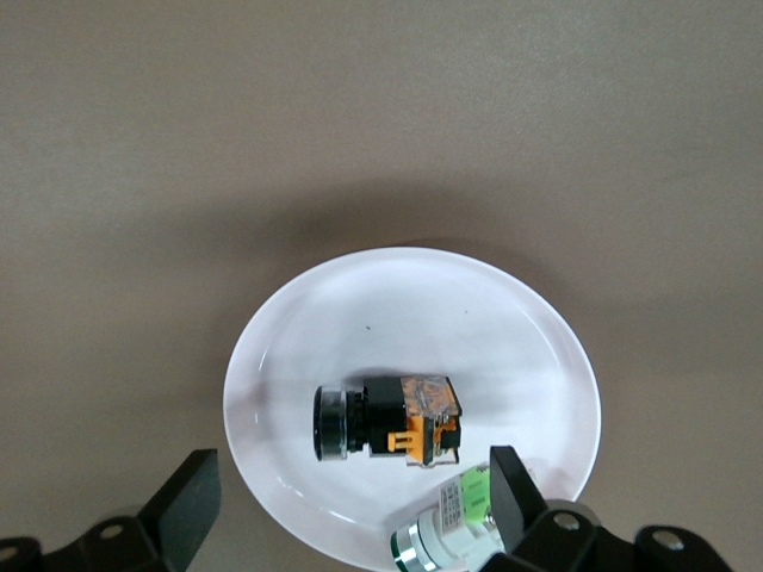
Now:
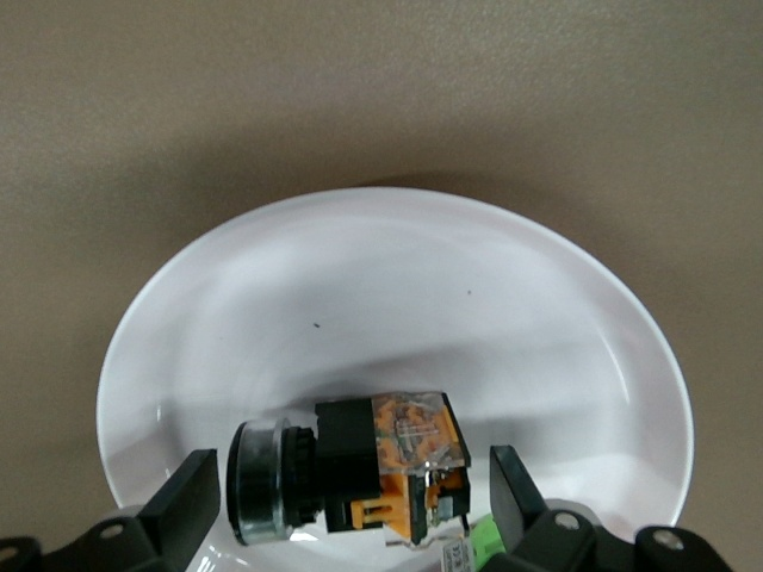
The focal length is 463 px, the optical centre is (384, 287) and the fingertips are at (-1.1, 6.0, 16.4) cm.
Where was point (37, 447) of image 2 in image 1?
[166, 403]
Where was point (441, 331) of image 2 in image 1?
[446, 335]
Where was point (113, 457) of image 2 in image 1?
[229, 408]
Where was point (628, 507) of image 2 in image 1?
[566, 460]
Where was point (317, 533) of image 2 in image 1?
[363, 459]
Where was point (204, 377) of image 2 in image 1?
[291, 358]
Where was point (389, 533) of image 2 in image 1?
[409, 458]
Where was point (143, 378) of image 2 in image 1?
[253, 356]
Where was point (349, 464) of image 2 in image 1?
[387, 411]
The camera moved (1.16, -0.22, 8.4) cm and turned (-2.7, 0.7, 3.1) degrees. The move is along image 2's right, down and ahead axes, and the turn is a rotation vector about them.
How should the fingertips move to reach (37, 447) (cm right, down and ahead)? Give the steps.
Same point in image 1: (166, 403)
Lens distortion: small
With the camera's turn undone = (166, 403) rotated by (2.7, -0.7, -3.1) degrees = (168, 392)
Shift in x = 168 - 37 = 131 px
Pixels from centre = 168 - 384 = -216 px
Depth = (focal length * move right - pixels from centre * move ahead) / shift = (463 * 1.16 - (-216) * 8.4) / 131 = (537.08 - (-1814.4)) / 131 = 2351.48 / 131 = 18.0 cm
Right of the camera ~ -13.7 cm
Down from the camera ~ 6.3 cm
Offset = (right, down, depth) - fingertips = (-13.7, 6.3, 18.0) - (-1.1, 6.0, 16.4) = (-12.6, 0.3, 1.6) cm
Between the fingers? no
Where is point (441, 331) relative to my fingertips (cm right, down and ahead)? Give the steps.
Same point in image 1: (446, 335)
Lens distortion: small
With the camera's turn undone = (446, 335) rotated by (2.7, -0.7, -3.1) degrees = (442, 310)
Shift in y = 310 - 331 = -21 px
Pixels from centre = 310 - 287 = 23 px
Depth = (focal length * move down - pixels from centre * move ahead) / shift = (463 * (-0.22) - 23 * 8.4) / (-21) = (-101.86 - 193.2) / (-21) = -295.06 / (-21) = 14.1 cm
Right of the camera = (x - centre x) * depth / focal length = (441 - 384) * 14.1 / 463 = 1.7 cm
Down from the camera = (y - centre y) * depth / focal length = (331 - 287) * 14.1 / 463 = 1.3 cm
Offset = (right, down, depth) - fingertips = (1.7, 1.3, 14.1) - (-1.1, 6.0, 16.4) = (2.8, -4.7, -2.3) cm
Between the fingers? no
